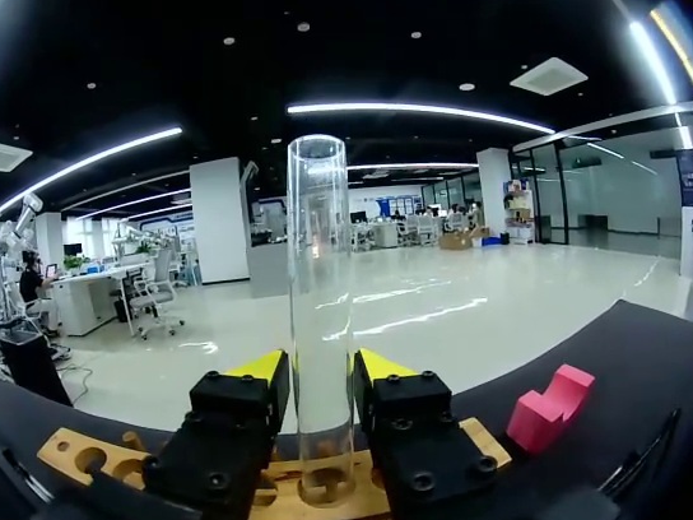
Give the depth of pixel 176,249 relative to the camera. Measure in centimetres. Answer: 451.9 centimetres.
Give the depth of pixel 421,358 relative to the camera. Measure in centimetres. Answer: 174.2 centimetres.
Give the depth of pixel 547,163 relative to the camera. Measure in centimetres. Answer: 442.8 centimetres.
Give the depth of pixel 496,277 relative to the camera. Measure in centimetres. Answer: 335.5 centimetres.
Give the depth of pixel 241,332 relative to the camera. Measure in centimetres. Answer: 245.1 centimetres.
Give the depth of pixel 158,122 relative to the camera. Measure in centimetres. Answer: 265.4 centimetres.
